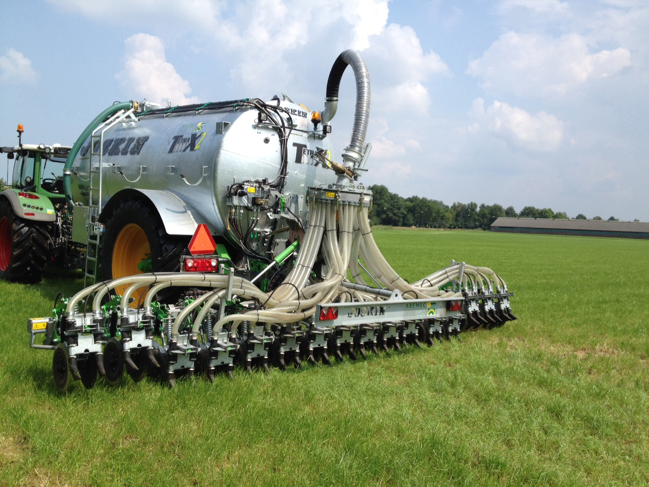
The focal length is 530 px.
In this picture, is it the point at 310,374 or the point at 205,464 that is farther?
the point at 310,374

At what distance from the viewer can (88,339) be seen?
12.5 ft

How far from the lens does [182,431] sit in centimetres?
336

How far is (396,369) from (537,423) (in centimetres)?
146

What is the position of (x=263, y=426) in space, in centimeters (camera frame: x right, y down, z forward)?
(-40, 120, 349)

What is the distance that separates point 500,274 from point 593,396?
11420 mm

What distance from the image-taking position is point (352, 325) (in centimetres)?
496

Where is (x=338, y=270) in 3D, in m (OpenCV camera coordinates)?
(0.15, 0.28, 5.54)

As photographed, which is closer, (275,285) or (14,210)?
(275,285)

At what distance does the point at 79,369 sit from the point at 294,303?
185 cm

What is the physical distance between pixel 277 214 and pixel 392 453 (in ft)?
11.6

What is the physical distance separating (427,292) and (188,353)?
3.09 metres

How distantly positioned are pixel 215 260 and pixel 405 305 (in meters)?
2.03

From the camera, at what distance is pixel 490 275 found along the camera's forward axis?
7055mm

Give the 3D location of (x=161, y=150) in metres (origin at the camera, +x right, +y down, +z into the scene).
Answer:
(-2.05, -1.17, 6.70)

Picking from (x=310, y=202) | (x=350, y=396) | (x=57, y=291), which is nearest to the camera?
(x=350, y=396)

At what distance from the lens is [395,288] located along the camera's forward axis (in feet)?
19.7

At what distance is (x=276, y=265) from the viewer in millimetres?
6309

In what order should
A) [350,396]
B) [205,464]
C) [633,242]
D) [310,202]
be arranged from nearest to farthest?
[205,464] < [350,396] < [310,202] < [633,242]

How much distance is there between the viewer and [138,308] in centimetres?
430

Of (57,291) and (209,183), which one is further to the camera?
(57,291)

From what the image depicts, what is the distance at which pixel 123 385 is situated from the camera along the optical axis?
157 inches

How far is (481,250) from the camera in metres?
29.7
